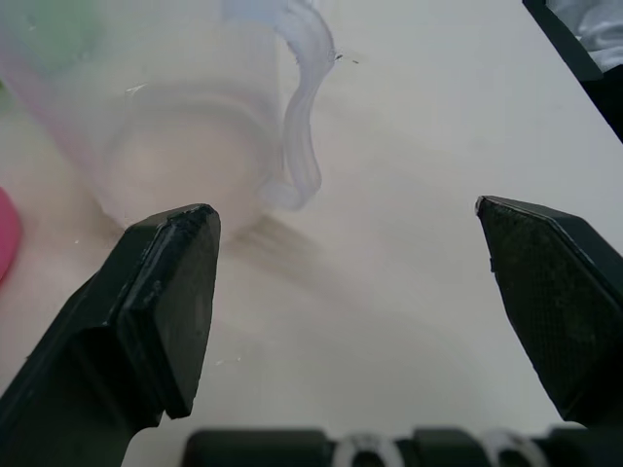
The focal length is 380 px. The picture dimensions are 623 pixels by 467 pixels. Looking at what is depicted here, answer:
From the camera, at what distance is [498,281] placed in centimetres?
8.9

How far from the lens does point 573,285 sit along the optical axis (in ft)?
0.206

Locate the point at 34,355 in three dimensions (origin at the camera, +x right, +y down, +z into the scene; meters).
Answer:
(-0.039, 0.017, 0.052)

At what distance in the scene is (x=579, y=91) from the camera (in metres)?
0.259

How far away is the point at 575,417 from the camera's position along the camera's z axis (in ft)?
0.211

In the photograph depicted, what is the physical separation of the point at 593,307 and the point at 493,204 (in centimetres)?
3.8

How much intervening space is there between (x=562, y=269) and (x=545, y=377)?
0.021 metres

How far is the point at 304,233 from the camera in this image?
0.176 m

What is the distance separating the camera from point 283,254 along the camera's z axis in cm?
17.0

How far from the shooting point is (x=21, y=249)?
17.4 centimetres

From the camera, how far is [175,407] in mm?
66

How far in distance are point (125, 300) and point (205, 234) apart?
0.102ft

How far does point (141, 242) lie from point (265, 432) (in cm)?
3.8

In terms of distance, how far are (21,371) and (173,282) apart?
0.075ft

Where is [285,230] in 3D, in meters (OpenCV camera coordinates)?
(-0.012, 0.000, 0.177)

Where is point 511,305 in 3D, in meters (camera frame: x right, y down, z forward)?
(0.044, 0.017, 0.083)

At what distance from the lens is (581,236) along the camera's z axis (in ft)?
0.219
